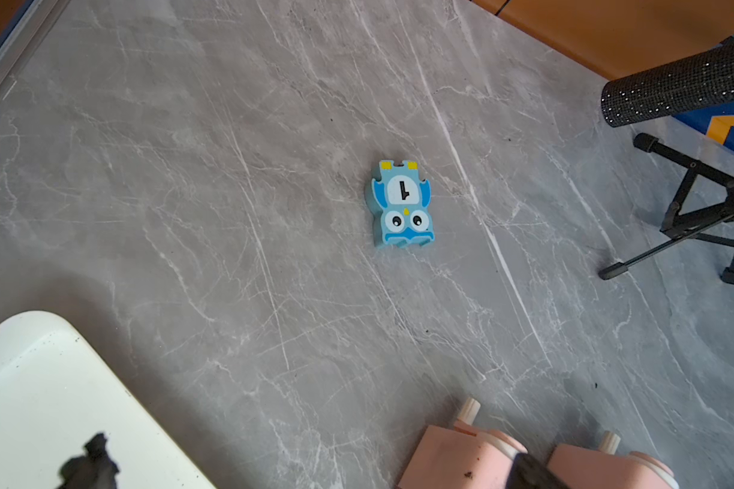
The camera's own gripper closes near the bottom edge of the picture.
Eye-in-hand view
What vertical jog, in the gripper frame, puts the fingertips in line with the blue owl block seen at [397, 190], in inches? 1.0 in down
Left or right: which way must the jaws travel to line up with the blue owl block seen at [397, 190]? Right
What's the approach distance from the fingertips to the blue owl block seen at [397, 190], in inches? ~10.4 in
